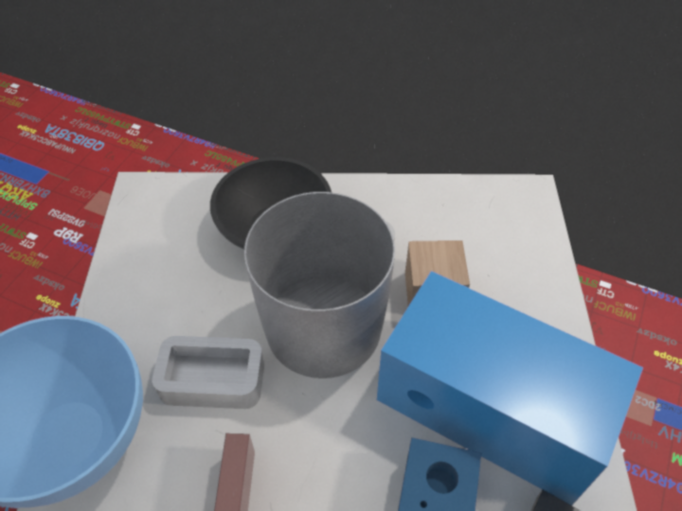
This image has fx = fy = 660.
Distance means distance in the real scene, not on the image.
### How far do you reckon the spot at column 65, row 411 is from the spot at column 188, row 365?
9.7 centimetres

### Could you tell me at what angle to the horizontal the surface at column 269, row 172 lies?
59°

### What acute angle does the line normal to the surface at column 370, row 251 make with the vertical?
88°

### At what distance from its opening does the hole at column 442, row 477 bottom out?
1.7 centimetres

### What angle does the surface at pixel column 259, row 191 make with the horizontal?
40°

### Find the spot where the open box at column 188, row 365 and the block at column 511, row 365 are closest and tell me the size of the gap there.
9.1 centimetres

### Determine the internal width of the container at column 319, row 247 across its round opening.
10.5 centimetres

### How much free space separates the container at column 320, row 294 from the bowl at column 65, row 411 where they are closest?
9.4 centimetres

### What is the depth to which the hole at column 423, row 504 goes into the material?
0.8 centimetres

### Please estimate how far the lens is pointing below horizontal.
53°

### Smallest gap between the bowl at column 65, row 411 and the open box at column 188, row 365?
1.2 centimetres

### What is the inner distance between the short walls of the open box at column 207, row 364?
6.2 centimetres

